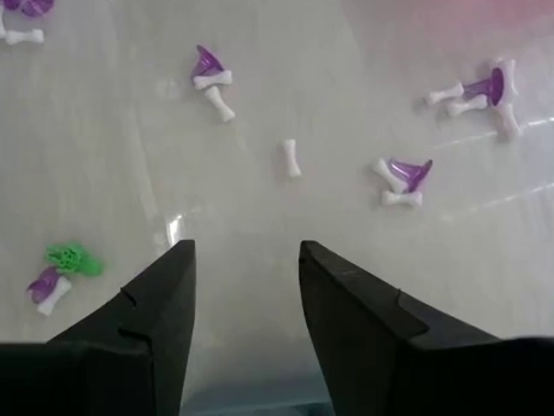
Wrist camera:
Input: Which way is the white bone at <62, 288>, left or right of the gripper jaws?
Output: Hmm, left.
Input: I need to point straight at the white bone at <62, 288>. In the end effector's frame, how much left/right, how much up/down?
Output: Go 11 centimetres left and 8 centimetres down.
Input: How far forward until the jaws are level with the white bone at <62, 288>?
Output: The white bone at <62, 288> is 11 centimetres ahead.
